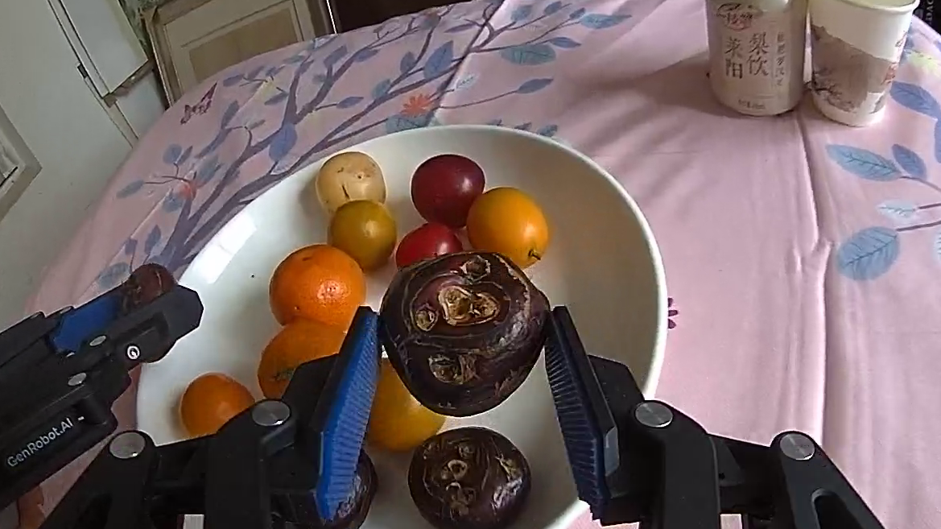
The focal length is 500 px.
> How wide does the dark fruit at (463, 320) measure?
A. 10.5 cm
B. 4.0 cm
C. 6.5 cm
B
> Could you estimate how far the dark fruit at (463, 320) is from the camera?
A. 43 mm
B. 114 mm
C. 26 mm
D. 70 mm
B
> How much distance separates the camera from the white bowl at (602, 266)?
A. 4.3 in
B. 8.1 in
B
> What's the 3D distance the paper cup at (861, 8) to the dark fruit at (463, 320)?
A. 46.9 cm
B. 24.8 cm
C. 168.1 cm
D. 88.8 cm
B
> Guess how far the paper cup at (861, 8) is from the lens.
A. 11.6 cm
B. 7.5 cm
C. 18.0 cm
C
